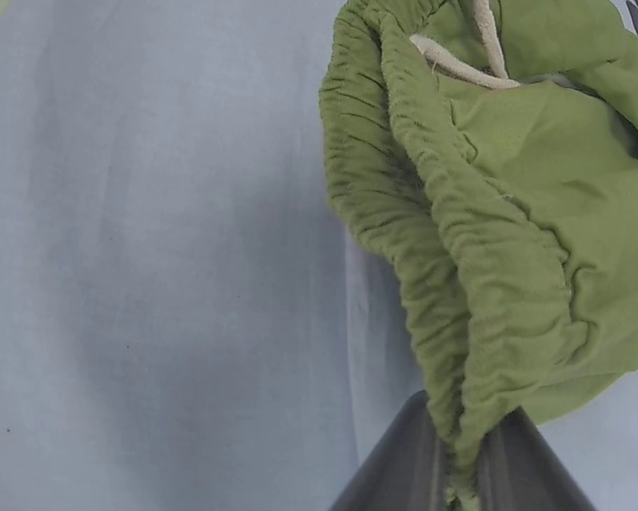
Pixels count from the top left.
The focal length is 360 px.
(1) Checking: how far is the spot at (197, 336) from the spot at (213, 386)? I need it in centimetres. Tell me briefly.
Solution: Roughly 1.4 cm.
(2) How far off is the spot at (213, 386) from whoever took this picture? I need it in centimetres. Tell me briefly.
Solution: Maybe 10.3 cm.
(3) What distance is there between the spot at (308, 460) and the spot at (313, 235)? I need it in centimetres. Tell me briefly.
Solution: Somewhere around 6.9 cm.
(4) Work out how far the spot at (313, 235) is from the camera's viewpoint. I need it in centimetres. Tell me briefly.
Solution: Roughly 12.0 cm from the viewpoint.
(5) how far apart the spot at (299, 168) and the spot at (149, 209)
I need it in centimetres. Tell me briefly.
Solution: Around 4.7 cm.
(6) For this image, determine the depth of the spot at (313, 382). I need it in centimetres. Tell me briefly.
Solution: 11.2 cm from the camera.
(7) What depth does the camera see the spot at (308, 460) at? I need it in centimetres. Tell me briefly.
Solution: Depth: 10.7 cm.
